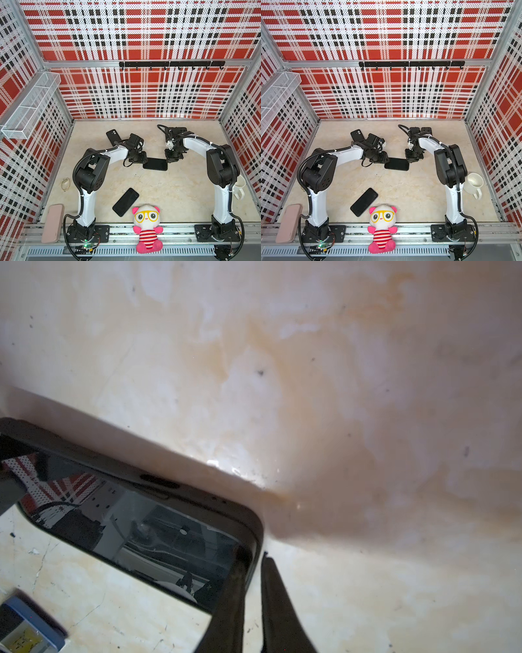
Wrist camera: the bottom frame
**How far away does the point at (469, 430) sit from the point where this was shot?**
7.1 centimetres

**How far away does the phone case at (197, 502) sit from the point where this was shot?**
9.7 centimetres

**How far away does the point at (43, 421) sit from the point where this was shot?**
11.2 centimetres

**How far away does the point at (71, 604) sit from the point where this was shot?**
19.3 centimetres

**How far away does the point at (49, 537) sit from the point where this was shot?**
15.7 centimetres

